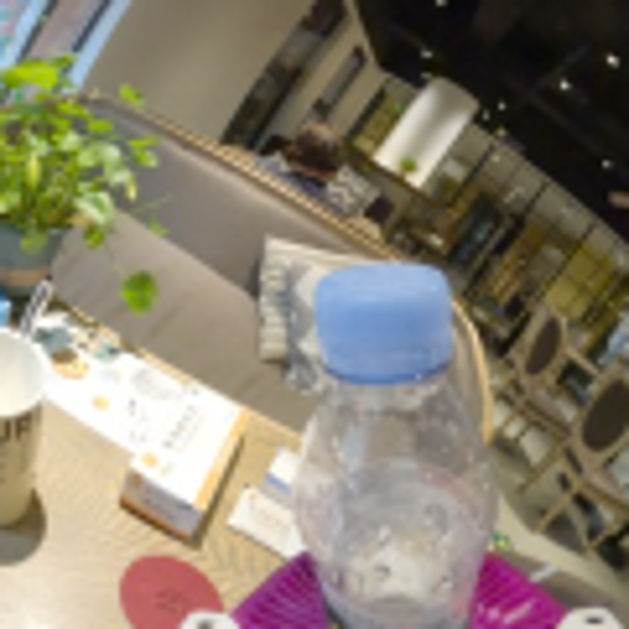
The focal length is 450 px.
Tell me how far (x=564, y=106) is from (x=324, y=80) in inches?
100.26

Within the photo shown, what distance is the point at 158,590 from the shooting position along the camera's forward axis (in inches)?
11.79

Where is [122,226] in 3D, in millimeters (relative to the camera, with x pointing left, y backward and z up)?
(620, -1339, 292)

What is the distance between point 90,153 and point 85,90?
59.75 inches

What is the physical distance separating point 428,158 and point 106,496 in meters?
5.111

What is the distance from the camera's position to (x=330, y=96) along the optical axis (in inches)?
214.95

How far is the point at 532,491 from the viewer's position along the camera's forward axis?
2553 mm

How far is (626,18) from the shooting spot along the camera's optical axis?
1.949m

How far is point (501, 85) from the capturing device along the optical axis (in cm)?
444.2

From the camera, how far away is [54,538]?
285 mm

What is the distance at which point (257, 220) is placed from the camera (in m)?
1.440

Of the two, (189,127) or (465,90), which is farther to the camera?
(465,90)

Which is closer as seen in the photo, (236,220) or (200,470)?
(200,470)

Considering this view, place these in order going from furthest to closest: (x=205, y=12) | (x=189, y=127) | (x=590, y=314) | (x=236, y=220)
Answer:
(x=590, y=314), (x=189, y=127), (x=205, y=12), (x=236, y=220)

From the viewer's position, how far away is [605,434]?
1.948m

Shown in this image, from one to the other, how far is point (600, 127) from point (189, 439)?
16.492 ft

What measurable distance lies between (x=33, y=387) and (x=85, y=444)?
0.142 metres

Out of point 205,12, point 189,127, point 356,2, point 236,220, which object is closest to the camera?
point 236,220

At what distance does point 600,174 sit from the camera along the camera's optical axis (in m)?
4.918

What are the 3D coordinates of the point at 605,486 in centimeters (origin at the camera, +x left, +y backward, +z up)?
(-157.5, -198.7, -92.1)

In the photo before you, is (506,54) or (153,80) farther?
(506,54)

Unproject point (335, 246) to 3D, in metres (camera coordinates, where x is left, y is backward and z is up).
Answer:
(-0.062, -1.449, 0.218)

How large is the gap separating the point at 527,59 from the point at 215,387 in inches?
166.72
